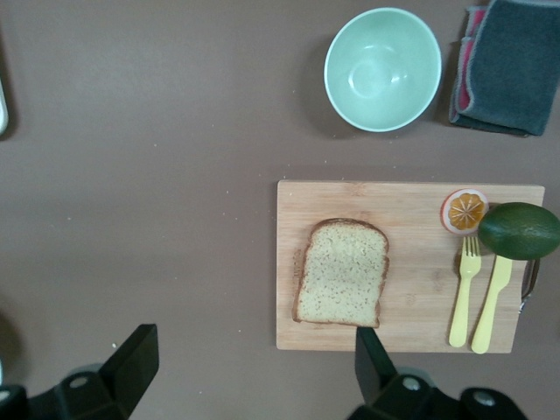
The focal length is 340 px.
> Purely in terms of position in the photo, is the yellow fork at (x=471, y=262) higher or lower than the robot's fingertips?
The yellow fork at (x=471, y=262) is higher in the photo.
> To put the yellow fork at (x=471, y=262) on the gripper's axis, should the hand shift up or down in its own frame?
It's down in the gripper's frame.
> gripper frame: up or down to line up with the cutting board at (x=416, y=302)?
The gripper should go down.
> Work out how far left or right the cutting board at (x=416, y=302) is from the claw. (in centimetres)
For the cutting board at (x=416, y=302): 19.6 centimetres right.
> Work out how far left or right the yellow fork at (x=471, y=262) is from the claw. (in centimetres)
For the yellow fork at (x=471, y=262): 25.4 centimetres right.
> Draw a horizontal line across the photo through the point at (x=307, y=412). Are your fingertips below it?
No.
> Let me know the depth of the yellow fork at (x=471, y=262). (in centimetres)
Close to 42.8 centimetres.
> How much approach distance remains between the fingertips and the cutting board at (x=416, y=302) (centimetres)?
I'd say 28.1 centimetres.
